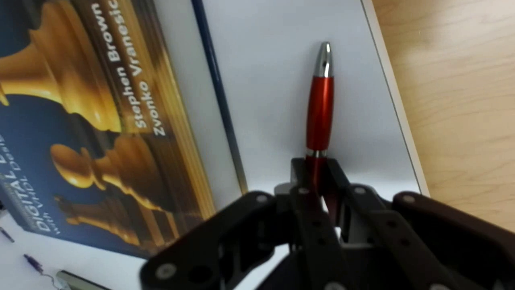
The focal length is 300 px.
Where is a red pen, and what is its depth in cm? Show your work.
Position in the image: (322, 85)
Endpoints: (307, 114), (332, 116)
Size in pixels = √((332 − 307)² + (116 − 114)²) = 25 px
Real size ≈ 1.2 cm
Depth = focal length × real size ÷ size in pixels = 300 × 1.2 ÷ 25 = 14.4 cm
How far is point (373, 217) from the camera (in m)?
0.101
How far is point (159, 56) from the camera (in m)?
0.130
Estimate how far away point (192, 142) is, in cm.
14.9
